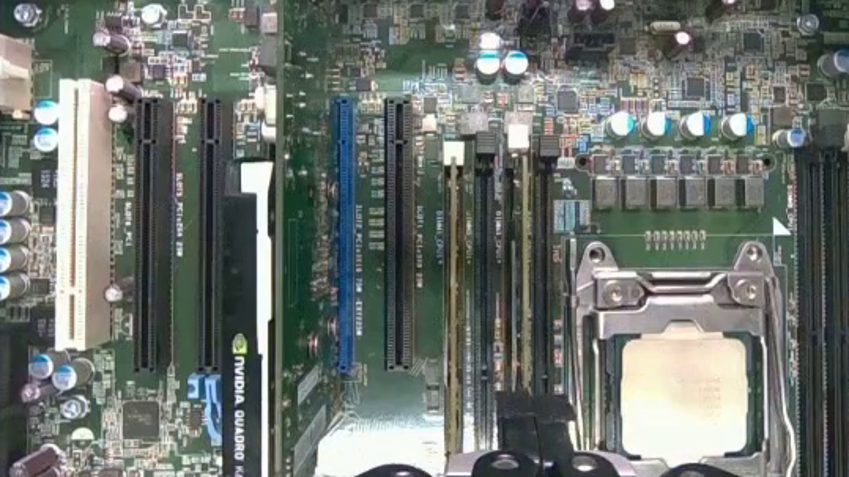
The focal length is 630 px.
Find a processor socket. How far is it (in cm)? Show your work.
Location: (682, 391)
Edges: (577, 364), (786, 366)
Apparent size = √((786 - 577)² + (366 - 364)²) = 209 px
True size ≈ 7.2 cm
Distance = focal length · true size / apparent size = 630 · 7.2 / 209 = 21.7 cm
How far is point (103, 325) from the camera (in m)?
0.202
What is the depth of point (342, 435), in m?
0.211
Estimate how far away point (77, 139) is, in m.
0.196
